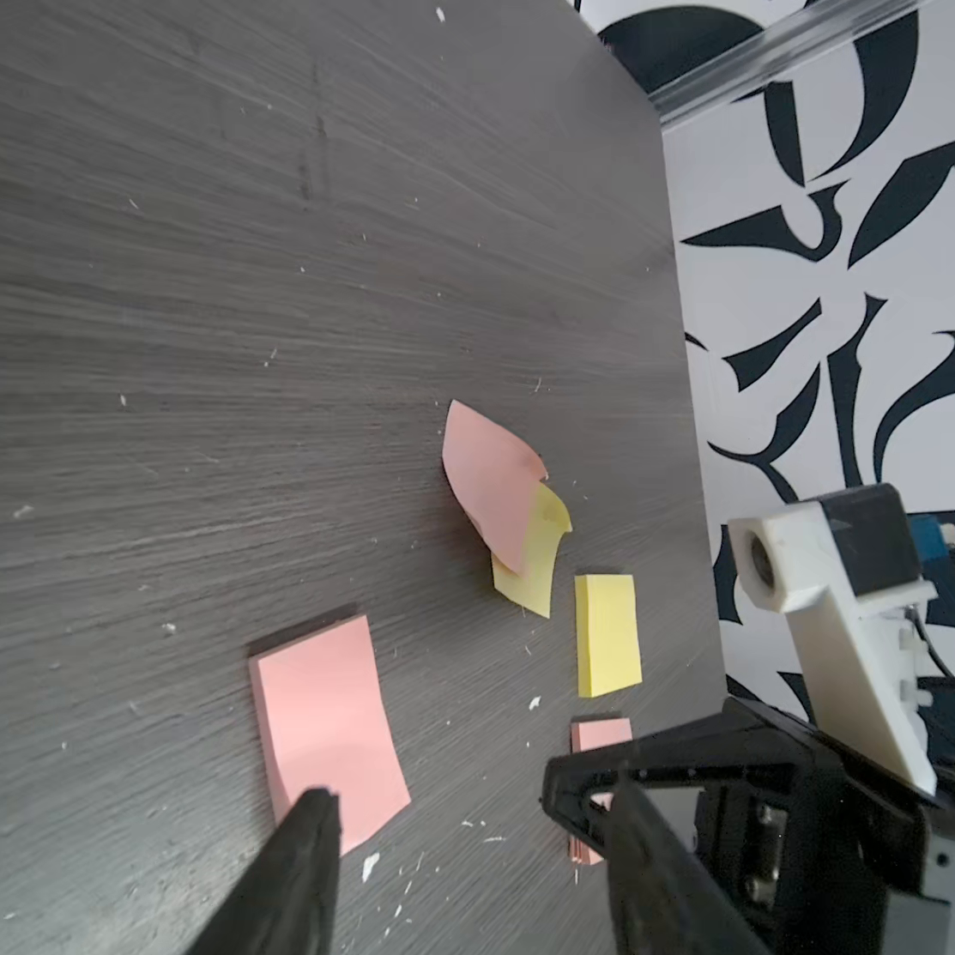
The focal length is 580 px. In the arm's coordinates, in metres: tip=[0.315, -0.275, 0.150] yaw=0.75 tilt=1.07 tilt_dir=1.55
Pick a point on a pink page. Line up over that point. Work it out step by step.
Pink page: at (323, 723)
Where the gripper would land: (127, 736)
Offset right in the picture ≈ 0.071 m
Offset up in the picture ≈ -0.005 m (measured parallel to the ground, though from here the point appears above the landing spot)
Picture right, in the arm's axes = (cos(yaw), sin(yaw)) = (cos(0.75), sin(0.75)) = (0.732, 0.682)
Picture up, in the arm's axes = (-sin(yaw), cos(yaw)) = (-0.682, 0.732)
Move = offset right × picture right + offset up × picture up = 0.071 × (0.732, 0.682) + (-0.005) × (-0.682, 0.732) = (0.055, 0.045) m
Goal = tip + move = (0.315, -0.275) + (0.055, 0.045) = (0.370, -0.230) m
Length of the move = √(0.055² + 0.045²) = 0.071 m
Lined up before the move (within 0.02 m)? 0.071 ≥ 0.02, so no
